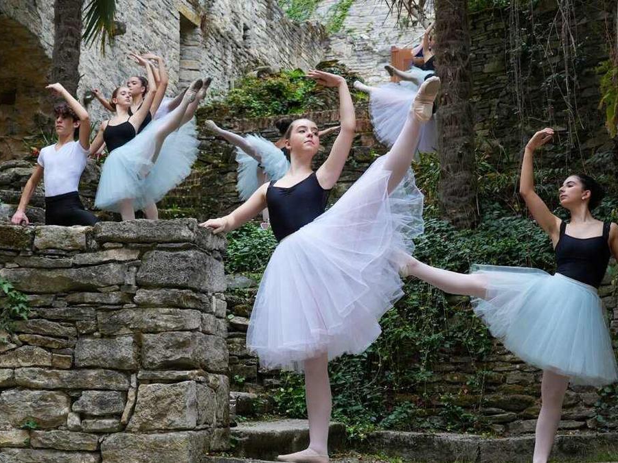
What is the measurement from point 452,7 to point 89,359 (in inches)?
220

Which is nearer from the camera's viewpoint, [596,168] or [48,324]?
[48,324]

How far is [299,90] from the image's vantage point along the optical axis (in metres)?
13.7

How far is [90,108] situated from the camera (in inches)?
528

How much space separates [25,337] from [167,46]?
12064mm

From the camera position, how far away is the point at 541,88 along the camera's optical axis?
31.8 feet

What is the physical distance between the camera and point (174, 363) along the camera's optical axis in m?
4.67

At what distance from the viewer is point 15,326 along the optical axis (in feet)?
16.1

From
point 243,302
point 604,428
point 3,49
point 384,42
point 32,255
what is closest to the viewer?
point 32,255

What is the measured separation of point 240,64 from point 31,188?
13.1 meters

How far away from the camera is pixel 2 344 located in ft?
16.1

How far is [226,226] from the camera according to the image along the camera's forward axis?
462 centimetres

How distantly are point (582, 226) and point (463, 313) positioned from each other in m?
2.65

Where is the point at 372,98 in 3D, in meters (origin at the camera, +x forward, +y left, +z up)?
(8.18, -0.60, 1.25)

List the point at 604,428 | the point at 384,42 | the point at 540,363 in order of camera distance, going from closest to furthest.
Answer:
the point at 540,363, the point at 604,428, the point at 384,42

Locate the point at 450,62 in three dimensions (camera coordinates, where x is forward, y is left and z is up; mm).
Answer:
(8706, -1417, 1696)

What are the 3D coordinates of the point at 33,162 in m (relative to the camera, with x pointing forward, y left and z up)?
(8.59, 2.68, 0.68)

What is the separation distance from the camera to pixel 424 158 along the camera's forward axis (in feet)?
32.0

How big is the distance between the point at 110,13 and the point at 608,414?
7347 millimetres

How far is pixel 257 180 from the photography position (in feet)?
32.9

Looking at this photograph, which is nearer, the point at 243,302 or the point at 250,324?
the point at 250,324

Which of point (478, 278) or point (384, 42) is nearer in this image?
point (478, 278)

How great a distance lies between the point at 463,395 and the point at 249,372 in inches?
69.3
